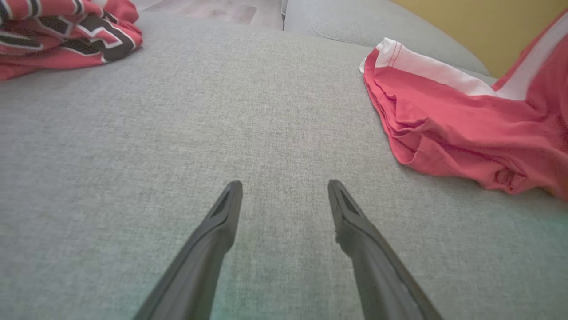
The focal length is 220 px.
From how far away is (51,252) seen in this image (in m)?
0.093

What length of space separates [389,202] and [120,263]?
14.7 cm

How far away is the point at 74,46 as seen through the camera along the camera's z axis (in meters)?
0.173

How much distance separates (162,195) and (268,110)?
0.320 feet

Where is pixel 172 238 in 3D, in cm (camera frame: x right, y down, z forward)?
(-5.4, 3.3, 10.5)

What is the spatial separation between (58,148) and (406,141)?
0.738 ft

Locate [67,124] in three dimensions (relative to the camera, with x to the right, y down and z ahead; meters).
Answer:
(-0.140, -0.029, 0.134)

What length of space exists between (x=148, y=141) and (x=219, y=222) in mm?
92

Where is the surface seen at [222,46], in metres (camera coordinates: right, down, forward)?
(-0.068, -0.136, 0.238)

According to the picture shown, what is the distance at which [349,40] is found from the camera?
1.709 ft

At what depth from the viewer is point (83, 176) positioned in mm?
115

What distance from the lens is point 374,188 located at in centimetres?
13.9

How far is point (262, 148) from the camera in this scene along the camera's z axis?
5.72 inches

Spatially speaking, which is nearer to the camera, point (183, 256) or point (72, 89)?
point (183, 256)

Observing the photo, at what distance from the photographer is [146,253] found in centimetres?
9.9

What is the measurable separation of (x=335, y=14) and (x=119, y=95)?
2.094 feet

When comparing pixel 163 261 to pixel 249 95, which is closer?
pixel 163 261

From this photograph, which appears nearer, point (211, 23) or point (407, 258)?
point (407, 258)

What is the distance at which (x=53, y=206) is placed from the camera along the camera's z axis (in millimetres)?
104

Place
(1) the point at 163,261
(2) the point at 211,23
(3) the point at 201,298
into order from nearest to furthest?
(3) the point at 201,298 < (1) the point at 163,261 < (2) the point at 211,23

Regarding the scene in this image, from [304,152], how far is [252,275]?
8.3 cm

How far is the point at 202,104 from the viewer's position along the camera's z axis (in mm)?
164

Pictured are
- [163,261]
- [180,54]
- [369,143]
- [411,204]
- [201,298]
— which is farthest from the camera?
[180,54]
